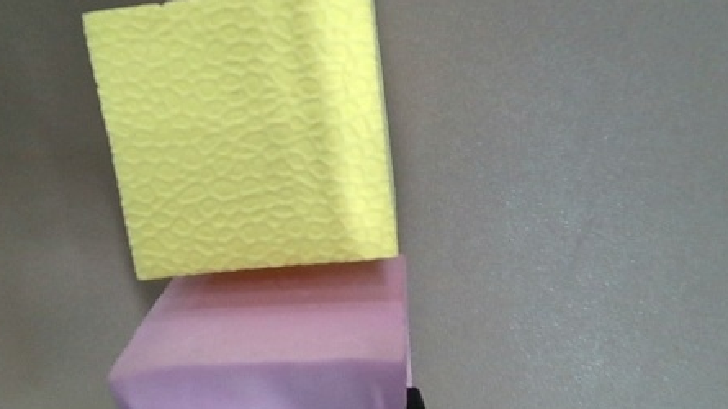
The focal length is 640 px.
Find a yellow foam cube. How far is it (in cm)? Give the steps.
Location: (244, 95)
Edge pixels: (112, 153), (384, 111)
Size in pixels = sqrt((384 - 112)^2 + (153 - 111)^2) = 275 px
Physical size: about 5.7 cm
Depth = focal length * physical size / size in pixels = 640 * 5.7 / 275 = 13.3 cm
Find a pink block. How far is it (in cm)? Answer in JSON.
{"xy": [262, 378], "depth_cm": 12.7}
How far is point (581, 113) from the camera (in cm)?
18.7
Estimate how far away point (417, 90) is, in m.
0.19
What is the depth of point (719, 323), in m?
0.20
